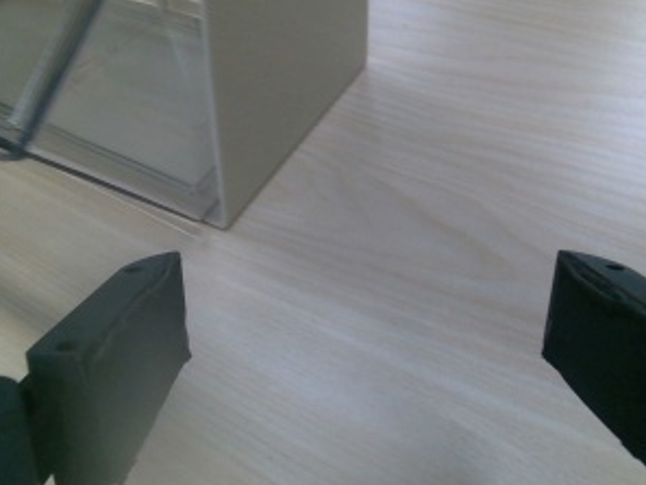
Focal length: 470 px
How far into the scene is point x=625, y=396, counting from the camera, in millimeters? 76
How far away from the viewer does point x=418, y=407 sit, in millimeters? 148
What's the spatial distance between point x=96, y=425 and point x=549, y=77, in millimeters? 254
